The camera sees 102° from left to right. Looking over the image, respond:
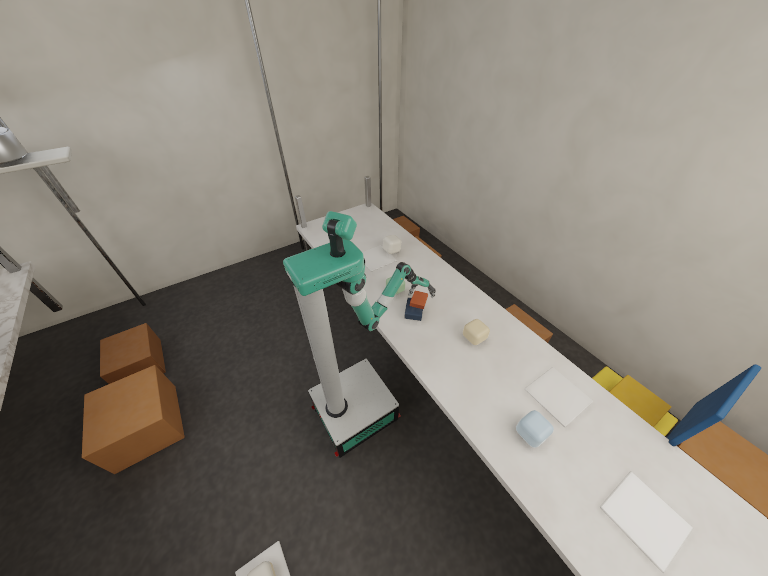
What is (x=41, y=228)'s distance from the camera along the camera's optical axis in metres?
2.638

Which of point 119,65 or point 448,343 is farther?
point 119,65

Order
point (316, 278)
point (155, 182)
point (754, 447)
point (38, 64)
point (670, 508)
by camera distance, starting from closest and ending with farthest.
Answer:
point (316, 278)
point (670, 508)
point (754, 447)
point (38, 64)
point (155, 182)

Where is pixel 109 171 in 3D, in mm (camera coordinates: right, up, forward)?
(-2349, 997, 2664)

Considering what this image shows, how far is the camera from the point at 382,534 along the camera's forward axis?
192.1 cm

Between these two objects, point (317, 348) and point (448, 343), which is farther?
point (448, 343)

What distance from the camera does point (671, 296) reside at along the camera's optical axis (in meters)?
2.158

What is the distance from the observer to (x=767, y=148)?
5.129 feet

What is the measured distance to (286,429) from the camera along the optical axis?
7.802 feet

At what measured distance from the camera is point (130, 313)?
127.08 inches

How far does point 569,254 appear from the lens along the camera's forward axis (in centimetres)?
267.4

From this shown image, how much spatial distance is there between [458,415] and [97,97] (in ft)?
11.238

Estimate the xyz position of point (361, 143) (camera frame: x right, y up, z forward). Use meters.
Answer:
(-0.275, 1.765, 3.803)

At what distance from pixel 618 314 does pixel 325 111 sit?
3.397 m

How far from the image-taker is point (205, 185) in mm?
3132

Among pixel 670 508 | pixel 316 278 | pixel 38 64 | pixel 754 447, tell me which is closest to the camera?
pixel 316 278

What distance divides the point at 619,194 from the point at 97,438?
386.4 centimetres

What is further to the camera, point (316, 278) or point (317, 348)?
point (317, 348)

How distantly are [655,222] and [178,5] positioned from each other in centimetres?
374.8

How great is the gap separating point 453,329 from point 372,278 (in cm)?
75.3

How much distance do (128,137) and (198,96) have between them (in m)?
0.671

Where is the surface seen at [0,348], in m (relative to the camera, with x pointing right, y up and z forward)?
(-2.321, -0.366, 1.884)

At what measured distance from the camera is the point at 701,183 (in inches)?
71.42
